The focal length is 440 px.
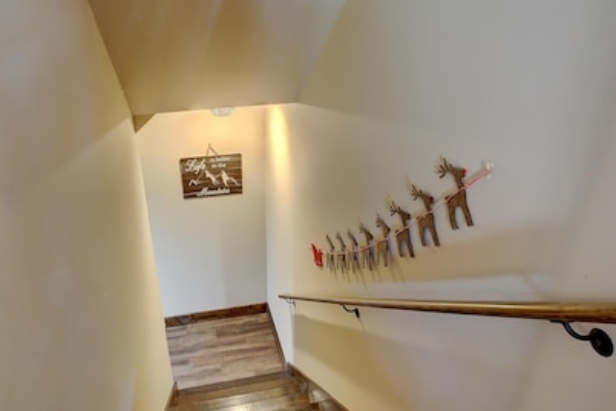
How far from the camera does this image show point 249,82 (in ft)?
7.98

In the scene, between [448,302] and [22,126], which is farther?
[448,302]

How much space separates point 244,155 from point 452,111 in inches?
136

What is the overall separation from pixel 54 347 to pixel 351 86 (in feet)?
4.65

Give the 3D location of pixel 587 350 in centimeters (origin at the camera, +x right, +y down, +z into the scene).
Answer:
(51, 27, 90)

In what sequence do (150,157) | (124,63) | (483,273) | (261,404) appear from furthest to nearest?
(150,157) > (261,404) > (124,63) > (483,273)

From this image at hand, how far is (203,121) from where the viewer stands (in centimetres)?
419

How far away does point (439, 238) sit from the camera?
133cm

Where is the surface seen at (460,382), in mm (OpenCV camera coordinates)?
(416, 488, 1319)

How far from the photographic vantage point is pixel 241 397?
3.36 m

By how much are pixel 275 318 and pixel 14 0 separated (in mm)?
4359

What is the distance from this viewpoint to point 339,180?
222cm

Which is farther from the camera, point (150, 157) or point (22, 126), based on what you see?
point (150, 157)

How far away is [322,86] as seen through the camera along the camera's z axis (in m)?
2.24

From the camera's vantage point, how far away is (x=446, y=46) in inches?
45.2

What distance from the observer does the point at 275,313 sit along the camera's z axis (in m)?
4.90

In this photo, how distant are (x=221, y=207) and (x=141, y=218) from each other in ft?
6.39

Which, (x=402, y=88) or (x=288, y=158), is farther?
(x=288, y=158)

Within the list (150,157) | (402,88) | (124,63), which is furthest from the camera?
(150,157)

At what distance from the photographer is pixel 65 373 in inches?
43.1

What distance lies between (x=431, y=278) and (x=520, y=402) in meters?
0.40

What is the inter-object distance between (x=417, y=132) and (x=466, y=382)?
71cm

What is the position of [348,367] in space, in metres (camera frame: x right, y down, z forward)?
(0.20, 0.85, 2.45)
